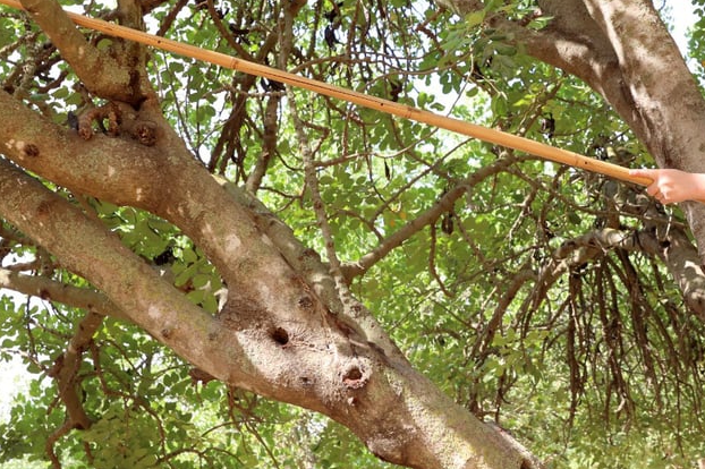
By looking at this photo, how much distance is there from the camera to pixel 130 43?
2620 mm

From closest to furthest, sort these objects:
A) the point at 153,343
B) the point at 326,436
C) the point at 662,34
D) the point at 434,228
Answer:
the point at 662,34 → the point at 434,228 → the point at 153,343 → the point at 326,436

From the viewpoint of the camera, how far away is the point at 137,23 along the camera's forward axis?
264 centimetres

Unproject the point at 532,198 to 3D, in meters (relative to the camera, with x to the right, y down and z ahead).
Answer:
(0.99, -0.20, 5.34)

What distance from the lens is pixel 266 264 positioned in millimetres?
2350

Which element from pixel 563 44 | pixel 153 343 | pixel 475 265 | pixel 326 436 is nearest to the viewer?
pixel 563 44

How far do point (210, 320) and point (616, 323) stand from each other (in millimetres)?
3831

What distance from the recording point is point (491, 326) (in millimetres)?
5515

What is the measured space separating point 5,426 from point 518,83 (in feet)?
11.2

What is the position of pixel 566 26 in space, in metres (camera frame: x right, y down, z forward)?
(0.77, -0.75, 3.44)

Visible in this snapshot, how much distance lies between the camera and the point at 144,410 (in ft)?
17.5

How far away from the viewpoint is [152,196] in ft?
8.18

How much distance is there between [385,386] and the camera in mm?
2193

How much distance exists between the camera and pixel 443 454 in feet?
7.06

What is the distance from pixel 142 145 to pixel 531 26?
1.52 m

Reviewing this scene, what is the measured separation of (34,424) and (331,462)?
3578 millimetres

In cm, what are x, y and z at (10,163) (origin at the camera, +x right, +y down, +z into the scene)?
(-85, -18, 254)

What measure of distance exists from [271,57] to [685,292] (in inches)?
113

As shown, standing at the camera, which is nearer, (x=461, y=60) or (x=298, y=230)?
(x=461, y=60)

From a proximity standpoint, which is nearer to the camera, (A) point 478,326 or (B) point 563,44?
(B) point 563,44

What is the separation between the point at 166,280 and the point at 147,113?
0.47 meters

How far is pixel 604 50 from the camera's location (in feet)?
10.6

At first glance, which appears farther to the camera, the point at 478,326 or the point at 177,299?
the point at 478,326
